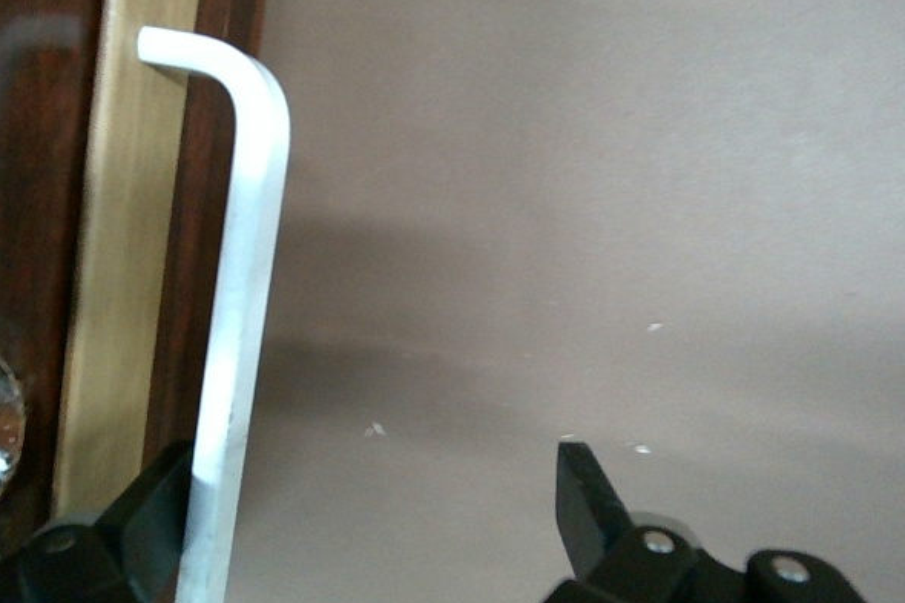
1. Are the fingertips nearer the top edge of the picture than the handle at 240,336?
No.
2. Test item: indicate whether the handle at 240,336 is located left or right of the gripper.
Left.
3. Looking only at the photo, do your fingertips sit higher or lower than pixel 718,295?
Lower.
